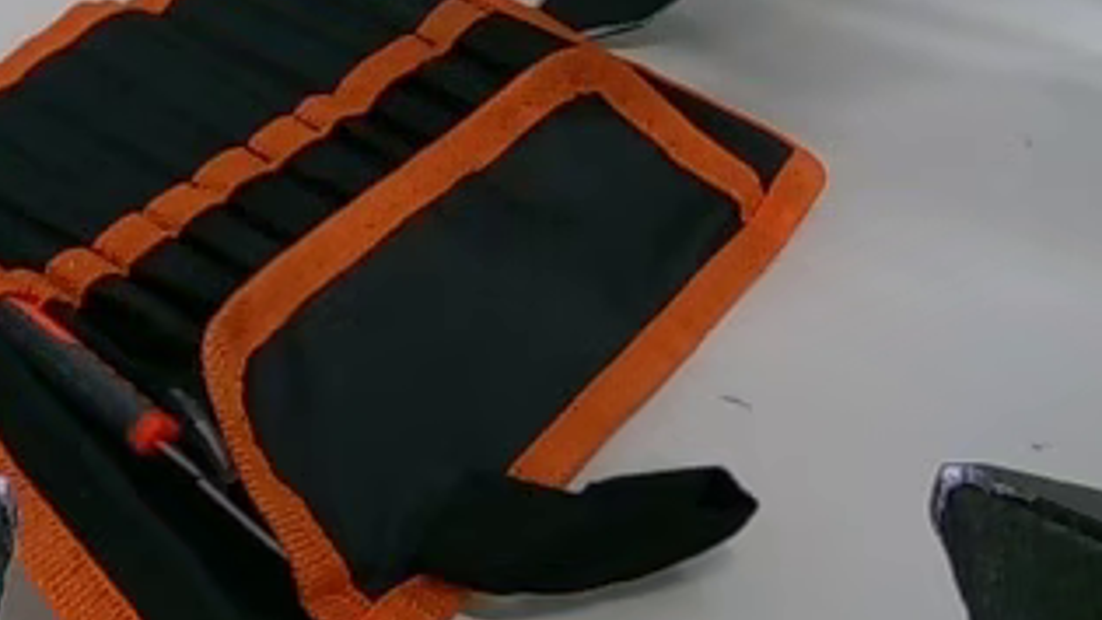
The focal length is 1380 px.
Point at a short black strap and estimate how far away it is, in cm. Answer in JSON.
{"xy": [505, 534], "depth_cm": 22.7}
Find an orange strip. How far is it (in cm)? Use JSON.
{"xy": [582, 71], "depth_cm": 31.1}
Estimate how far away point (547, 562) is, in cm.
22.5
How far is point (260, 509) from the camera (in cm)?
22.4
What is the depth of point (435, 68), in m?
0.31
